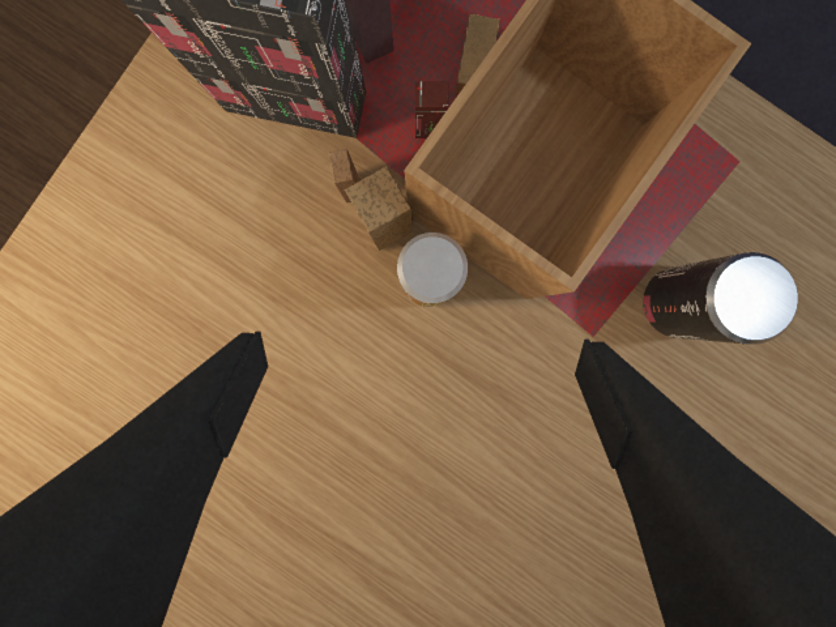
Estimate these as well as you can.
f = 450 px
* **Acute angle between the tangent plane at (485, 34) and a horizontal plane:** 0 degrees
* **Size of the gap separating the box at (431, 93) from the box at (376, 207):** 6.6 cm
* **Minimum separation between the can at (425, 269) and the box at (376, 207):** 2.6 cm
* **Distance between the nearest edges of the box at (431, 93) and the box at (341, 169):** 7.0 cm
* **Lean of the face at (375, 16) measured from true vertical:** 0 degrees
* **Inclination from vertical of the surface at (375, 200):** 90 degrees
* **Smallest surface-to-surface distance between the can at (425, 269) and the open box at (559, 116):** 1.8 cm
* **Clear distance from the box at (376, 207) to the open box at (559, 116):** 0.5 cm
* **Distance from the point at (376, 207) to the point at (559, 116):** 23.3 cm
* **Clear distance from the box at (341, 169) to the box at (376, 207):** 1.4 cm
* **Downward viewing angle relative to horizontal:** 90 degrees
